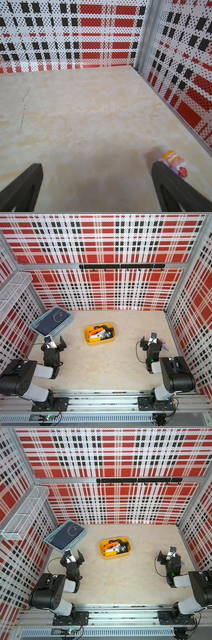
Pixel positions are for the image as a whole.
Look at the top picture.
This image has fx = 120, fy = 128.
The small colourful figurine at (172, 161) is positioned to the gripper's right.
From where the picture was taken, the small colourful figurine at (172, 161) is about 7 inches away.
